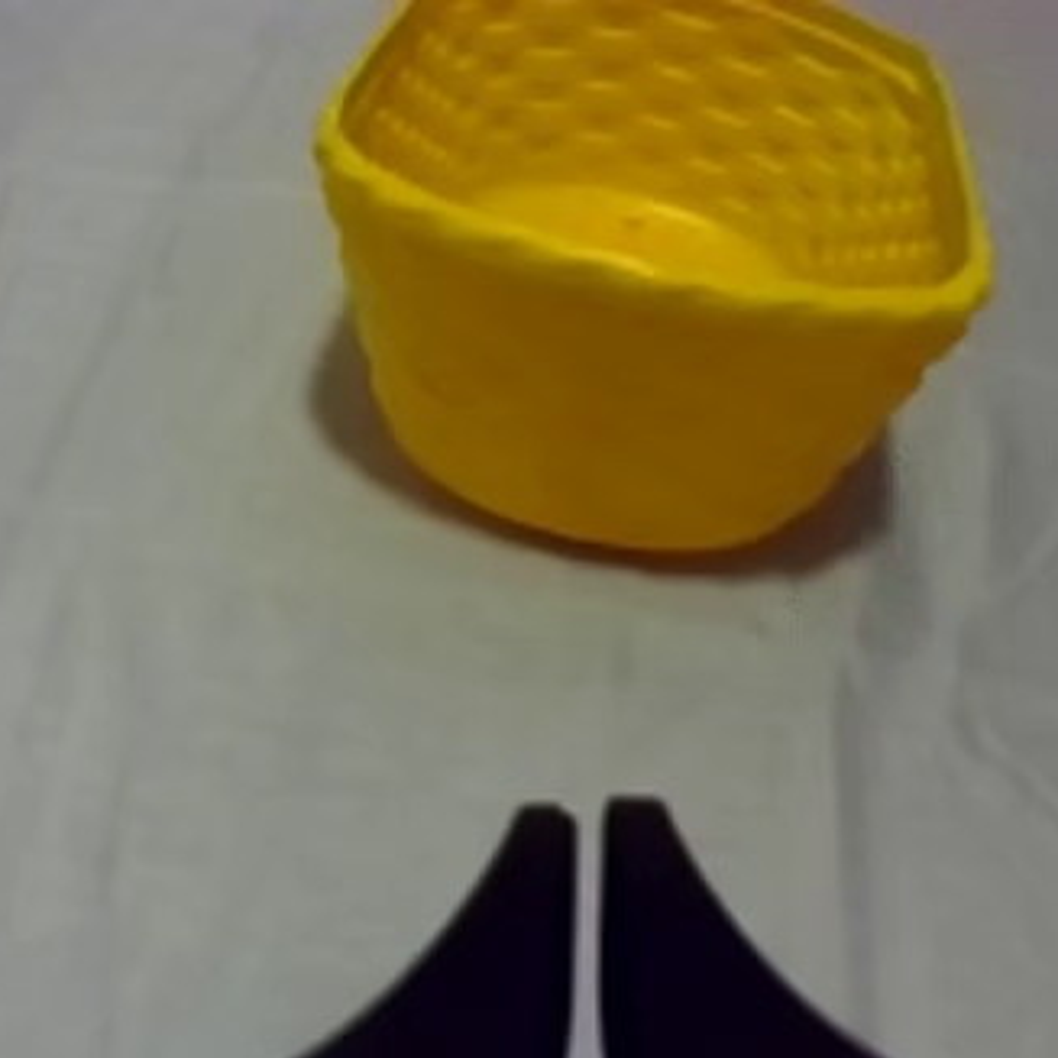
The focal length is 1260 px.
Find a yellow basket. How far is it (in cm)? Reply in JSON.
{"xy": [651, 189], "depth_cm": 47.6}
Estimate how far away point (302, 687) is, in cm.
30.6
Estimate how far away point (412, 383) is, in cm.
32.2
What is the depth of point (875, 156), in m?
0.430
